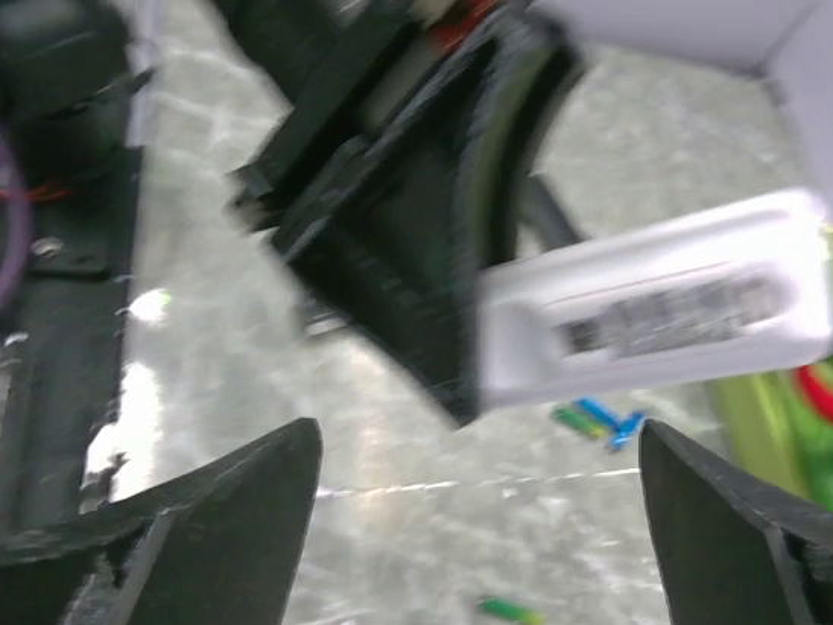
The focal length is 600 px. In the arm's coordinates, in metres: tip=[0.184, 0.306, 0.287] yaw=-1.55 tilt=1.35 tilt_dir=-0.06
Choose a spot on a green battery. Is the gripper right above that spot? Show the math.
Green battery: pixel (494, 607)
Where the gripper would land: (349, 571)
Gap right in the picture ≈ 0.097 m
Gap up in the picture ≈ -0.018 m
Picture right, in the arm's axes = (cos(yaw), sin(yaw)) = (cos(-1.55), sin(-1.55)) = (0.021, -1.000)
Picture up, in the arm's axes = (-sin(yaw), cos(yaw)) = (1.000, 0.021)
Move = gap right · picture right + gap up · picture up = 0.097 · (0.021, -1.000) + (-0.018) · (1.000, 0.021) = (-0.016, -0.097) m
New position = tip + move = (0.184, 0.306) + (-0.016, -0.097) = (0.168, 0.209) m
Length of the move = √((-0.016)² + (-0.097)²) = 0.098 m
Lined up (within 0.02 m)? 0.098 ≥ 0.02, so no
